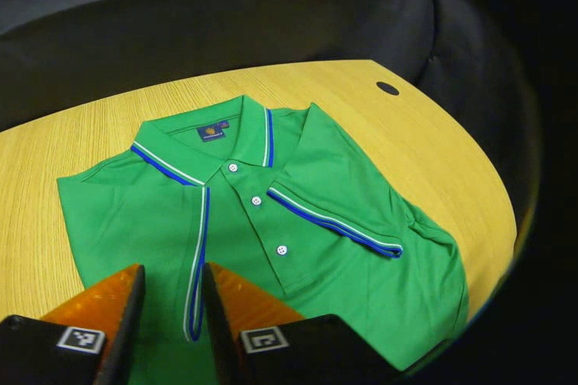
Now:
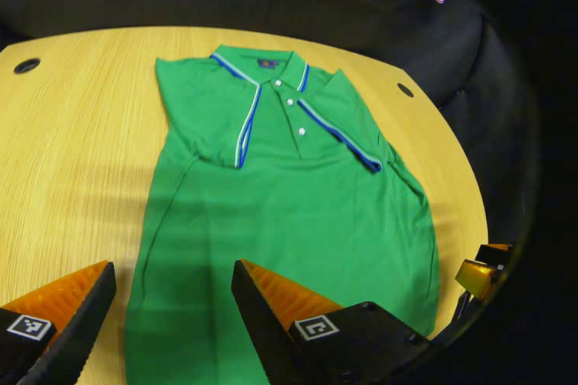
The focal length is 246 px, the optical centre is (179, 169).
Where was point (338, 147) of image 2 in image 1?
[339, 246]
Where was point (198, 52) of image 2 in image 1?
[116, 144]
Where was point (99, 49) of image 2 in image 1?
[2, 164]
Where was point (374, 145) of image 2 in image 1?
[387, 214]
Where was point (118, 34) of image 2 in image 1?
[22, 132]
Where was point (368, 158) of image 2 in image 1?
[383, 245]
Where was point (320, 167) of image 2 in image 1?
[321, 301]
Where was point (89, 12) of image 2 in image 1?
out of view
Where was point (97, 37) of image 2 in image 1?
[1, 142]
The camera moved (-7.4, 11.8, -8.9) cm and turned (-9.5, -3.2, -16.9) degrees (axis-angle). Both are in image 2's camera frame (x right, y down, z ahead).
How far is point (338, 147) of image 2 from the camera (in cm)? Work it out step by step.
Same point in image 1: (339, 246)
Lens distortion: too large to triangulate
Depth by eye ≈ 25.6 cm
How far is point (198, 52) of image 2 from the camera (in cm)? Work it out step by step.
Same point in image 1: (116, 144)
Lens distortion: too large to triangulate
Depth by eye ≈ 37.7 cm
